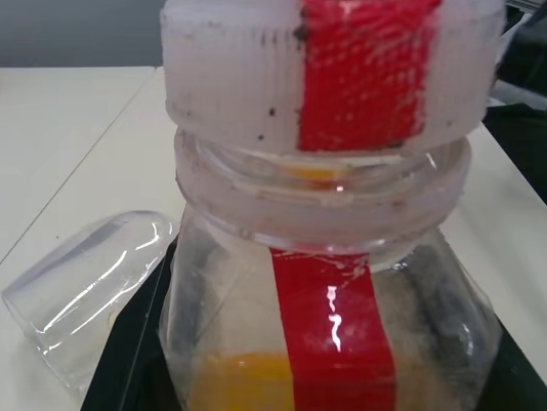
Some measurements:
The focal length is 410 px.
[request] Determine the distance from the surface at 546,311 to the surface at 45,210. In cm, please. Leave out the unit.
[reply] 35.7
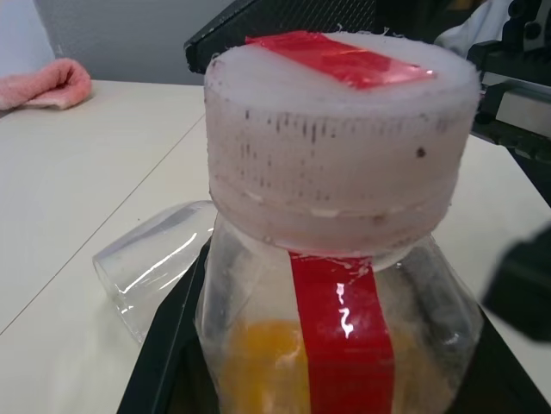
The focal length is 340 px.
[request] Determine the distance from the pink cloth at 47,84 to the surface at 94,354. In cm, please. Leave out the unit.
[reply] 50.1
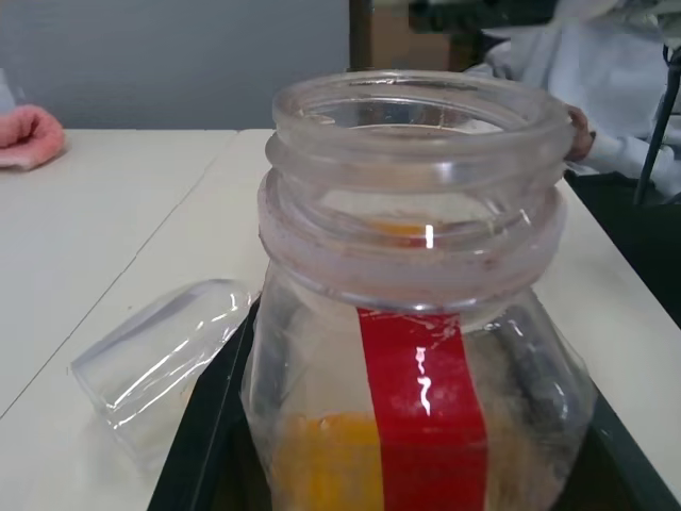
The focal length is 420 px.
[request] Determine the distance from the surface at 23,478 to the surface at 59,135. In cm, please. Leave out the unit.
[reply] 48.1
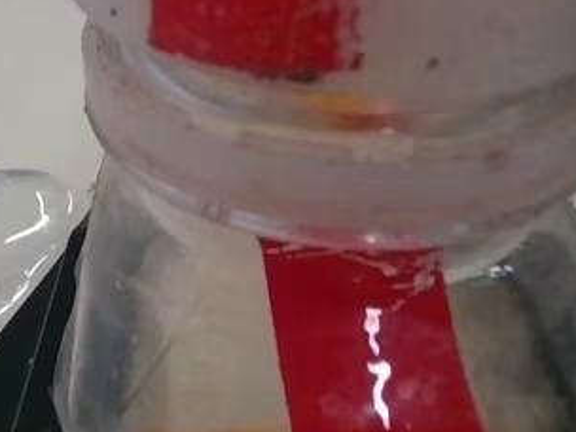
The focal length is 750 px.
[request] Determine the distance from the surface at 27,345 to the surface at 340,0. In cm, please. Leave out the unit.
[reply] 4.1
